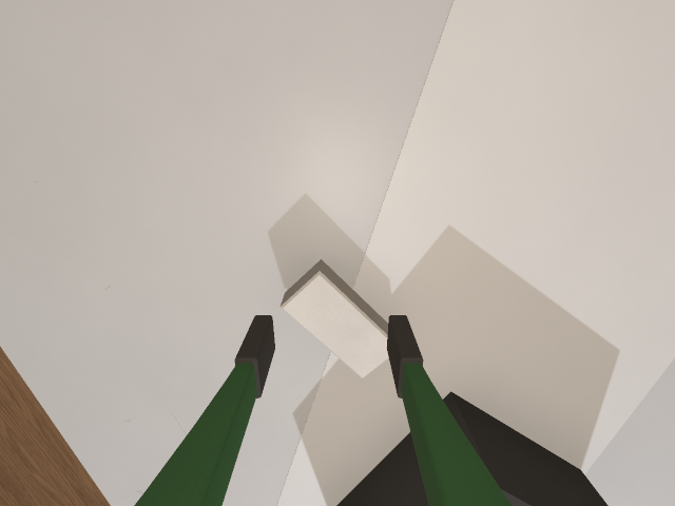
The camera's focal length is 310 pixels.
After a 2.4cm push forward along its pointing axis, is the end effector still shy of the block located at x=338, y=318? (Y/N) Y
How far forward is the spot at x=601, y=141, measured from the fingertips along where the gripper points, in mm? 75mm
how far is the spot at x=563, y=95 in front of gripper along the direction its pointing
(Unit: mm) 76mm
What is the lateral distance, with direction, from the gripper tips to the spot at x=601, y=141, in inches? 5.3in right
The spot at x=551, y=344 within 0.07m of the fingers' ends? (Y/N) N
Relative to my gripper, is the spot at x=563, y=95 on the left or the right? right
